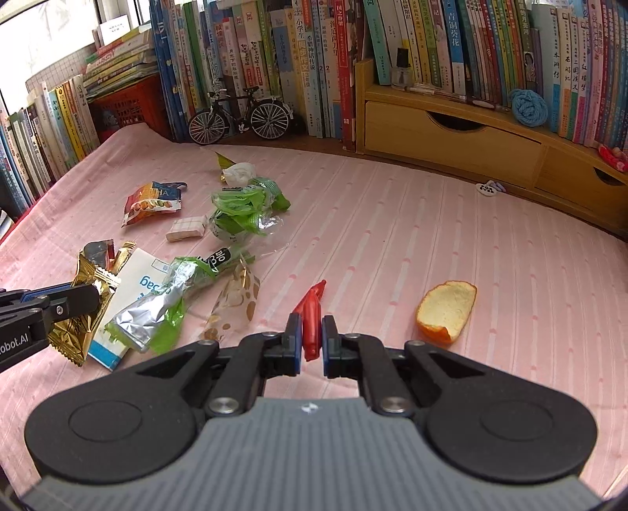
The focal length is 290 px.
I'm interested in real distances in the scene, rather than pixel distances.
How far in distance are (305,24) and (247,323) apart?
14.78 inches

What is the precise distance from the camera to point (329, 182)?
13.50 inches

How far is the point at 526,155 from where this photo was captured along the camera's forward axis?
0.28 meters

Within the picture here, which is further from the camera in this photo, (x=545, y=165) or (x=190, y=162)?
(x=190, y=162)

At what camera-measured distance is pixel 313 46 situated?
33.2cm

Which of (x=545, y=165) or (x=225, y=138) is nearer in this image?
(x=545, y=165)

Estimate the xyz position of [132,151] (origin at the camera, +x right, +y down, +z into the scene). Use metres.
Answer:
(-0.333, -0.186, 0.449)

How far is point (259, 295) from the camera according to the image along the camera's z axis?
0.24 metres

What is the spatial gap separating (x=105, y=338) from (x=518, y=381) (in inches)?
11.15

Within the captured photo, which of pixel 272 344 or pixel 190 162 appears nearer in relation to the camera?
pixel 272 344

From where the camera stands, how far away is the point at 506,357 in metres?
0.18

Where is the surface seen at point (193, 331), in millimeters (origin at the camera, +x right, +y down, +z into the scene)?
(-96, 65, 218)

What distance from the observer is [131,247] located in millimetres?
258

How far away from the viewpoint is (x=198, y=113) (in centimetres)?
41.3

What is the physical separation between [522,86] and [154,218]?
511 mm

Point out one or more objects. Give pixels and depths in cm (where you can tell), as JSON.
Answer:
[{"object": "small red tube-shaped wrapper", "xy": [311, 334], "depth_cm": 12.2}, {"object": "clear gold-dotted wrapper", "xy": [235, 303]}, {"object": "wooden drawer shelf", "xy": [451, 138], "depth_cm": 31.4}, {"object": "orange peel", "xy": [445, 311], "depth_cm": 20.3}, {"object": "green-silver wrapper", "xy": [157, 311], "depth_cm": 19.3}]

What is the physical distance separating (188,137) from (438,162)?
428mm

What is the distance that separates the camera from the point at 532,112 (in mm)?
234
